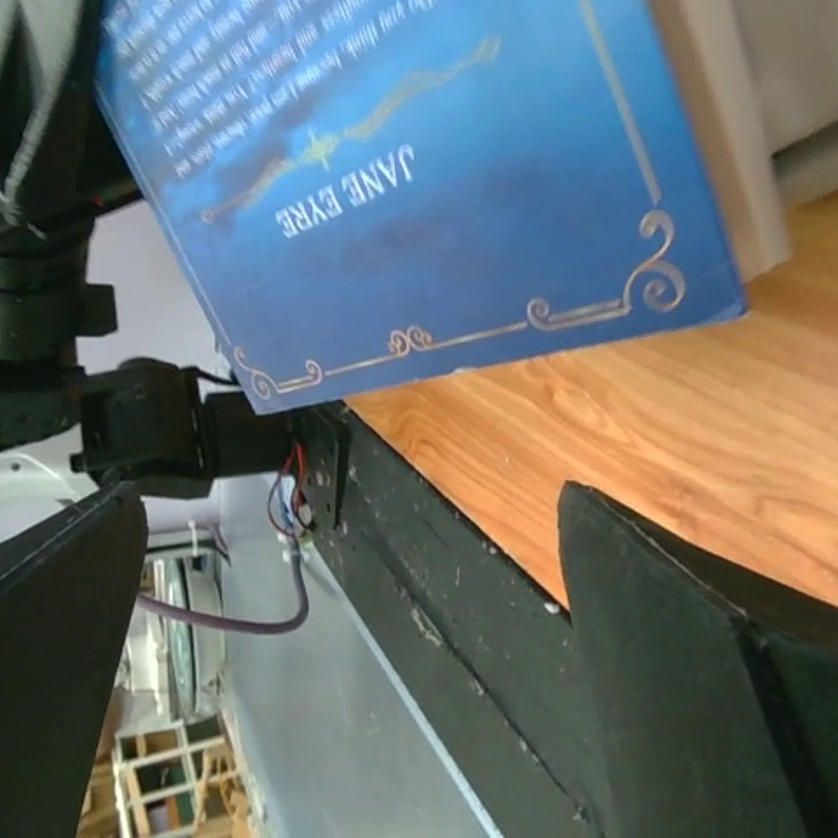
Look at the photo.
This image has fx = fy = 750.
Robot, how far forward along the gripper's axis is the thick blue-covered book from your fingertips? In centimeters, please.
5 cm
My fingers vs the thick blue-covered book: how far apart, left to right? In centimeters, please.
right by 2 cm
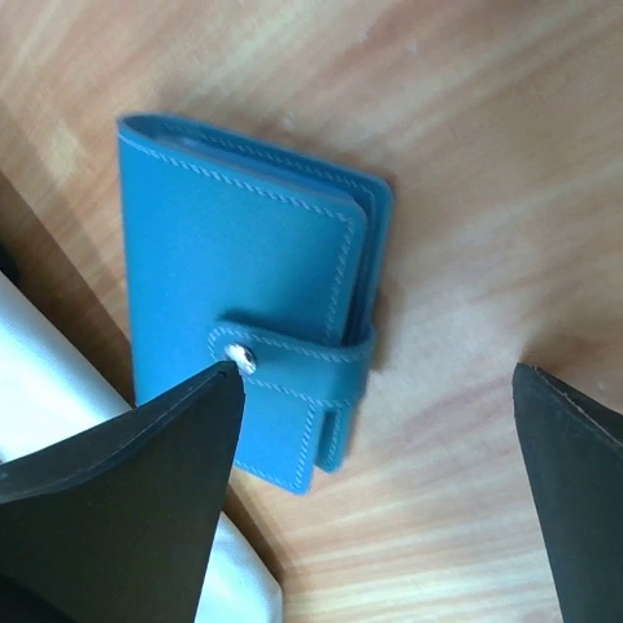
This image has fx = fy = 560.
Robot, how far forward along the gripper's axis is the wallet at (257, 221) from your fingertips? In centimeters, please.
2 cm
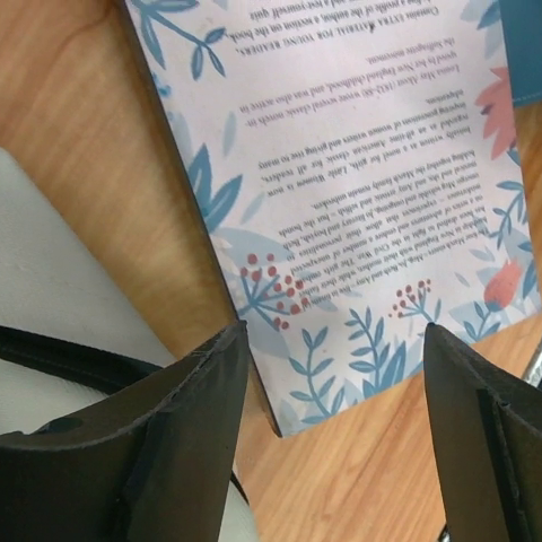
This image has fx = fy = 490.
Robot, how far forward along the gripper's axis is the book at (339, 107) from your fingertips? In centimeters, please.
7 cm
